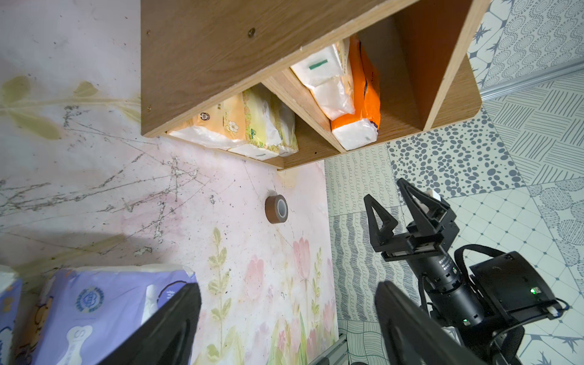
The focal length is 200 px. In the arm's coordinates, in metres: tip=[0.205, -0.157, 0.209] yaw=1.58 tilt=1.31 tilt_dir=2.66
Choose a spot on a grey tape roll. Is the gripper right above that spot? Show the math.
Grey tape roll: at (276, 206)
Going straight down, the gripper lands at: (131, 299)
Offset right in the picture ≈ 0.239 m
Offset up in the picture ≈ 0.170 m
Picture right, in the arm's axes = (cos(yaw), sin(yaw)) = (cos(1.58), sin(1.58)) = (-0.009, 1.000)
Picture up, in the arm's axes = (-sin(yaw), cos(yaw)) = (-1.000, -0.009)
Move = offset right · picture right + offset up · picture up = 0.239 · (-0.009, 1.000) + 0.170 · (-1.000, -0.009) = (-0.172, 0.237) m
New position = tip + move = (0.205, -0.157) + (-0.172, 0.237) = (0.033, 0.080) m
Length of the move = √((-0.172)² + 0.237²) = 0.293 m
Lined up (within 0.02 m)? 0.293 ≥ 0.02, so no
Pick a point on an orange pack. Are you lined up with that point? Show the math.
Orange pack: at (366, 76)
Going straight down, the gripper lands at: (131, 299)
Offset right in the picture ≈ 0.147 m
Offset up in the picture ≈ 0.300 m
Picture right, in the arm's axes = (cos(yaw), sin(yaw)) = (cos(1.58), sin(1.58)) = (-0.009, 1.000)
Picture up, in the arm's axes = (-sin(yaw), cos(yaw)) = (-1.000, -0.009)
Move = offset right · picture right + offset up · picture up = 0.147 · (-0.009, 1.000) + 0.300 · (-1.000, -0.009) = (-0.301, 0.144) m
New position = tip + move = (0.205, -0.157) + (-0.301, 0.144) = (-0.096, -0.013) m
Length of the move = √((-0.301)² + 0.144²) = 0.334 m
Lined up (within 0.02 m)? 0.334 ≥ 0.02, so no
